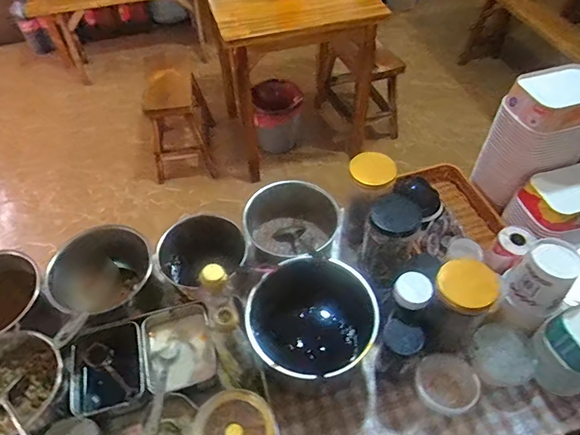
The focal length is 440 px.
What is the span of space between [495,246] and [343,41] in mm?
1127

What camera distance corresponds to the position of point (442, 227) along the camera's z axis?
83.4 centimetres

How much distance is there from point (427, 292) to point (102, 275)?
536 mm

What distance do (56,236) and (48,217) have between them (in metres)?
0.092

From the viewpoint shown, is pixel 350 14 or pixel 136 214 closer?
pixel 350 14

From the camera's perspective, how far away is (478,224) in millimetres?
877

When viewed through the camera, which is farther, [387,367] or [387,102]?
[387,102]

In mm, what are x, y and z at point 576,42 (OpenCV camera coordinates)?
(1241, -757, 1889)

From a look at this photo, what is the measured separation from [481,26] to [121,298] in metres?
2.151

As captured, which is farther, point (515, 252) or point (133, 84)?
point (133, 84)

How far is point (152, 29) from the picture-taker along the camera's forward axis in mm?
2529

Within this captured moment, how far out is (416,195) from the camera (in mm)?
859

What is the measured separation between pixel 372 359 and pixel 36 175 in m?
1.881

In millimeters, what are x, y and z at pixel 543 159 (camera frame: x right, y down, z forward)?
(477, -109, 822)

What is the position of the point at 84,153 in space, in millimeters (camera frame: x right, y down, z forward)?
(-980, -305, 2084)

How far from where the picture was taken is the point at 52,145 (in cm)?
201.6

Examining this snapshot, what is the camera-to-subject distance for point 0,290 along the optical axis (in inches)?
28.53

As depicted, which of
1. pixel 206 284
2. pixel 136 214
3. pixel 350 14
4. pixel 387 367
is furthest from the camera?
pixel 136 214

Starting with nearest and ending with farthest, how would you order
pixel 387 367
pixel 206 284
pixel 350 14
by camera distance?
pixel 206 284 < pixel 387 367 < pixel 350 14

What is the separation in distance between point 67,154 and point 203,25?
92.6 centimetres

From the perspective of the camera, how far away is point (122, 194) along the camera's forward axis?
1877mm

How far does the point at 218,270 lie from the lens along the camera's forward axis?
605mm

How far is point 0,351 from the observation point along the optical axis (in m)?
0.693
